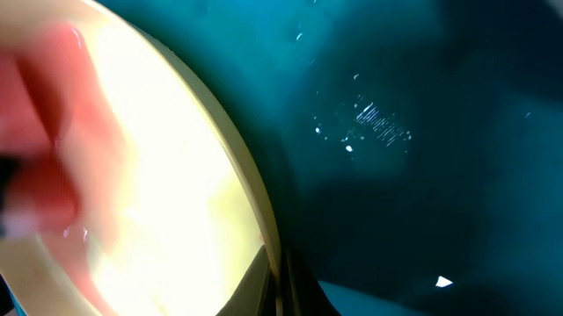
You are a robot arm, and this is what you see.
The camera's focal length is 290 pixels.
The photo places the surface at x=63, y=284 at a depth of 15.5 cm.
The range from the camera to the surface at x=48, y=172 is 14.1 cm.
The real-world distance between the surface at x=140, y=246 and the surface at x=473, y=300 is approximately 12.5 cm.
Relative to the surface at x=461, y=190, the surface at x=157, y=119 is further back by 3.0 cm.
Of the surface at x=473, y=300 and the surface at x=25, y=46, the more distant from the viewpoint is the surface at x=25, y=46.
